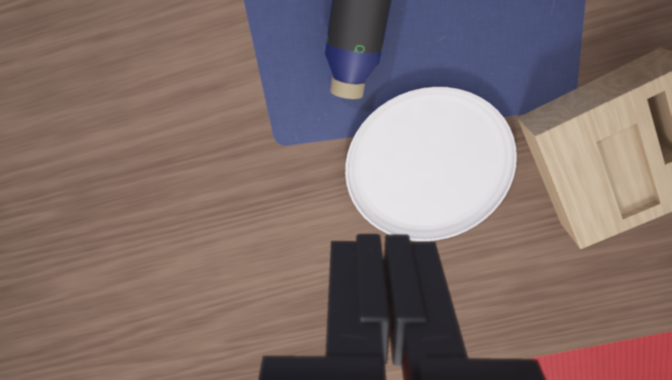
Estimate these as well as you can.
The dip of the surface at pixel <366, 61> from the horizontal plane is 27°.
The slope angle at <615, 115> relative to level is 0°.
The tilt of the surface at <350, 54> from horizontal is 8°.
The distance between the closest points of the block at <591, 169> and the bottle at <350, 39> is 15.3 centimeters.
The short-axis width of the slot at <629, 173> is 3.7 centimeters.
